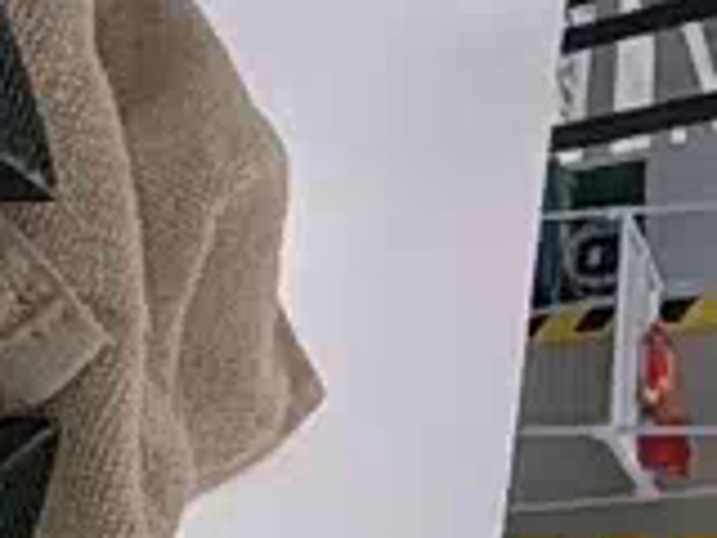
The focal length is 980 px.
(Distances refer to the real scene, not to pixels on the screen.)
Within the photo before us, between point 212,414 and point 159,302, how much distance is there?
0.045 m

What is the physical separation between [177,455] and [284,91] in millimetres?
167

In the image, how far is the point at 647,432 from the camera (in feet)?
5.787

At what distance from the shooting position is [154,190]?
23.6 cm

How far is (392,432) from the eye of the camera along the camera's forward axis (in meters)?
0.392

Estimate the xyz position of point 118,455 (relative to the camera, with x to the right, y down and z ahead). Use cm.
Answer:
(-5.0, 3.9, 20.2)

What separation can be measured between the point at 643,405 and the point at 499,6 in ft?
5.078

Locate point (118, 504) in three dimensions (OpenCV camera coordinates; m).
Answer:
(-0.049, 0.049, 0.201)

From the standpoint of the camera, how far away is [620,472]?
209.8 cm

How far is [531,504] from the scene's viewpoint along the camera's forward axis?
2164 mm

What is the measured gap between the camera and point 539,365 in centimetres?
241.8

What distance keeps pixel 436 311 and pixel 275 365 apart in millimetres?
169

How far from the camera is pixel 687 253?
7.844 ft

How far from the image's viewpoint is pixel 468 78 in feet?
1.689

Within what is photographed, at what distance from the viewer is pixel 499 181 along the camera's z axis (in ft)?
1.757

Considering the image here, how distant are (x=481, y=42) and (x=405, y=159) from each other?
0.438 feet

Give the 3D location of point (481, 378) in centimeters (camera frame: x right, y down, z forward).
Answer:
(6.1, 5.4, 47.3)

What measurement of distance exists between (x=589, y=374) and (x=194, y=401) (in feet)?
7.146
